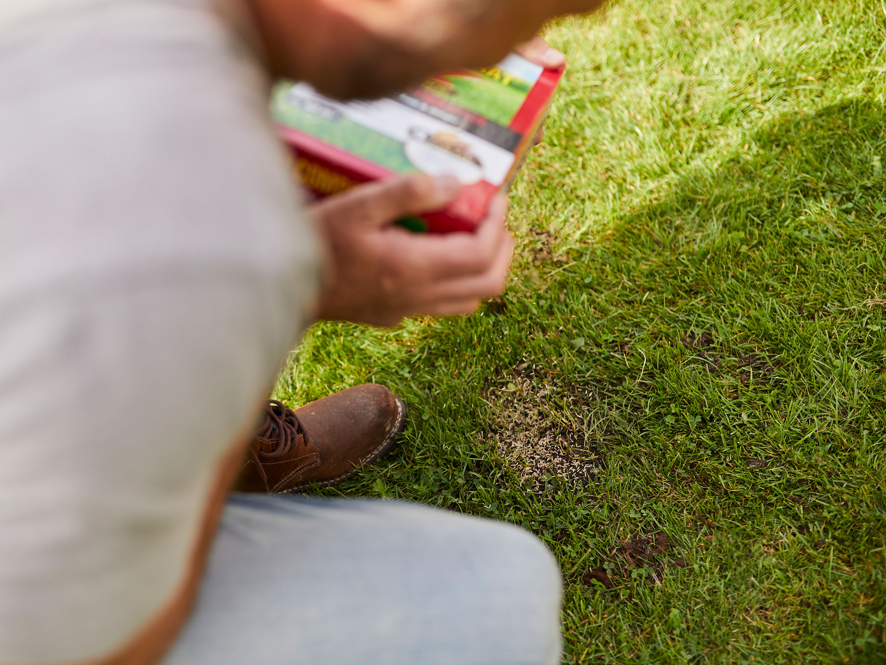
Where along the depth axis is the brown suede boot at pixel (321,440), counting from the camera, in inches? Roughly is fine.
Answer: I'd estimate 34 in.
